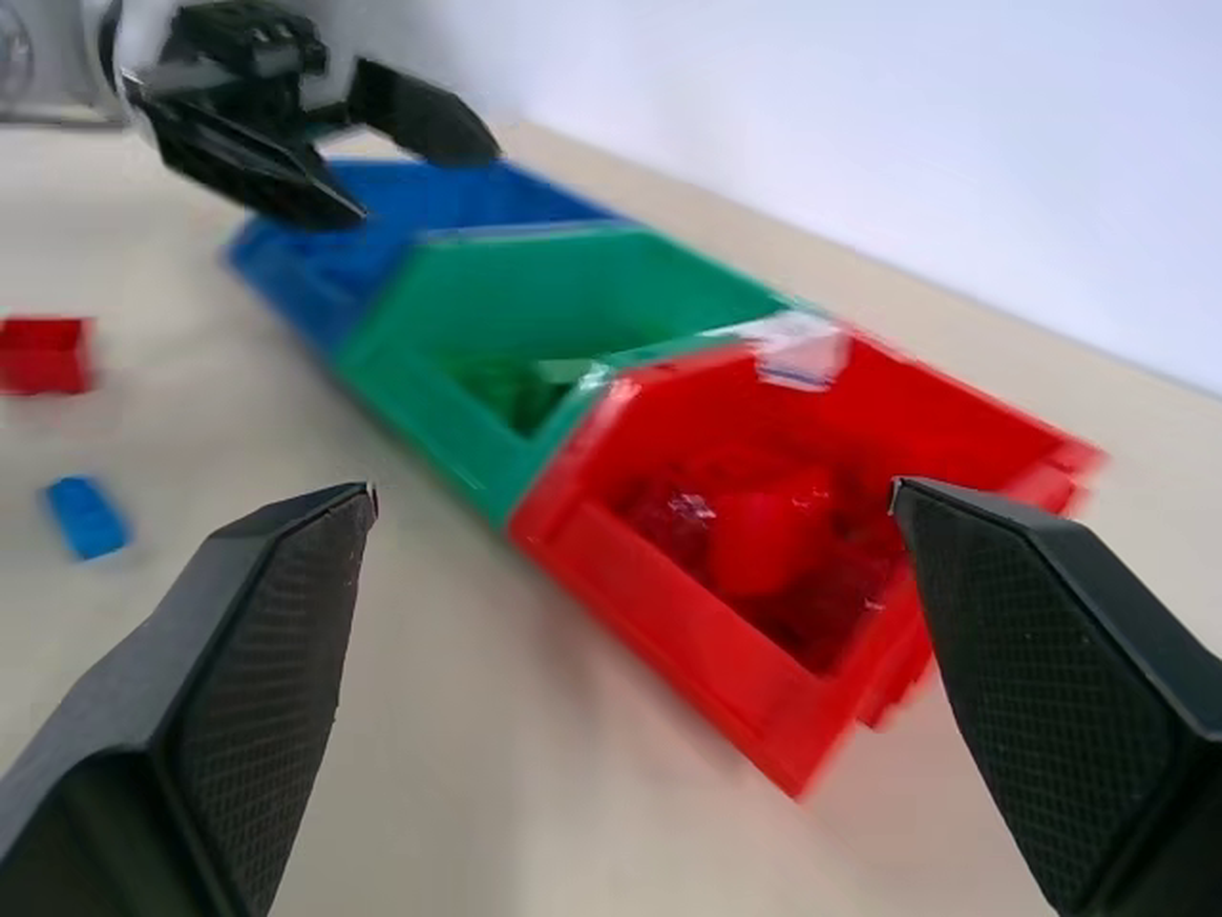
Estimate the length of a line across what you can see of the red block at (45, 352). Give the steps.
True span ~ 3.0 cm
Edges: (45, 319), (45, 392)
Span in the image = 392 - 319 = 73 px
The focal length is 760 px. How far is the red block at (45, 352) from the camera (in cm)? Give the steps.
Depth = focal length * true span / span in the image = 760 * 3.0 / 73 = 31.2 cm
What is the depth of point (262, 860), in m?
0.07
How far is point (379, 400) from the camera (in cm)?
29.5
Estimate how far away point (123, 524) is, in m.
0.25
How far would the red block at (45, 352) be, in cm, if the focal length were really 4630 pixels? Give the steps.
Depth = focal length * true span / span in the image = 4630 * 3.0 / 73 = 190.3 cm
